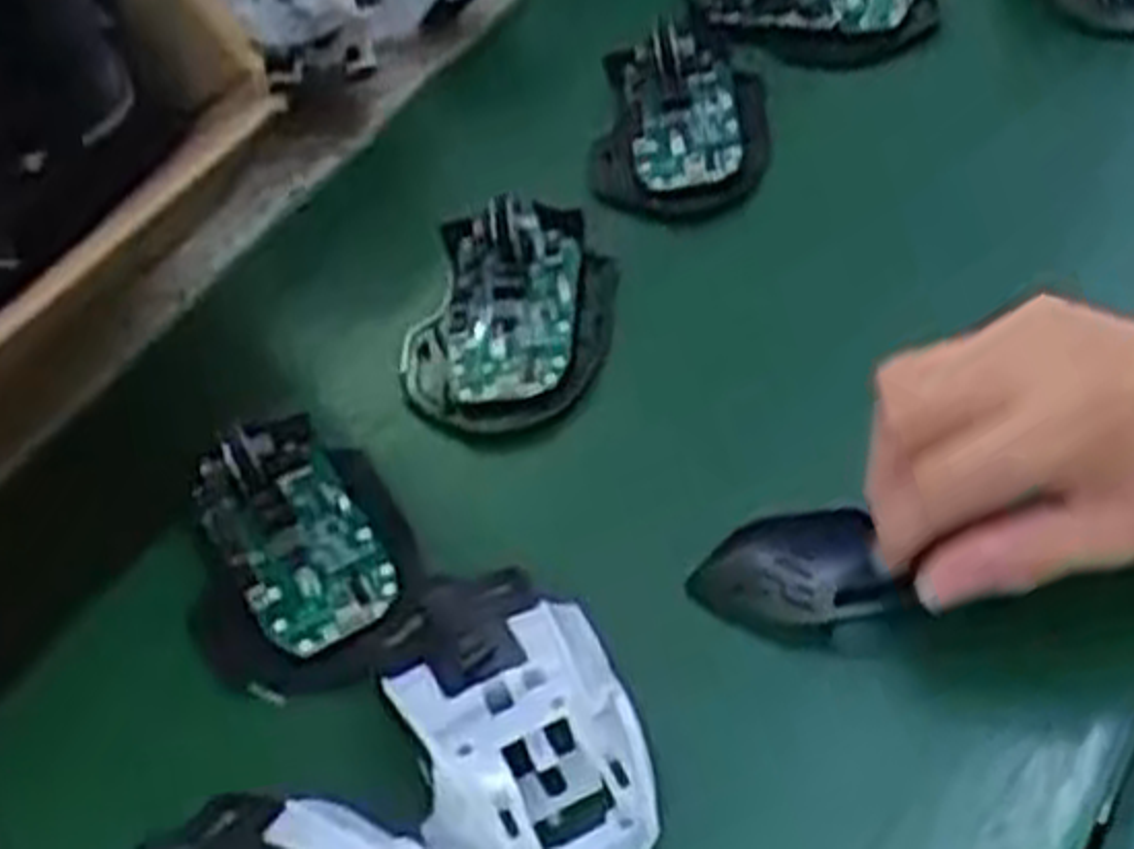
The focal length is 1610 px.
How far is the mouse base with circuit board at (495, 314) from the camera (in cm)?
61.5
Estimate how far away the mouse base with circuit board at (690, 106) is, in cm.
69.7
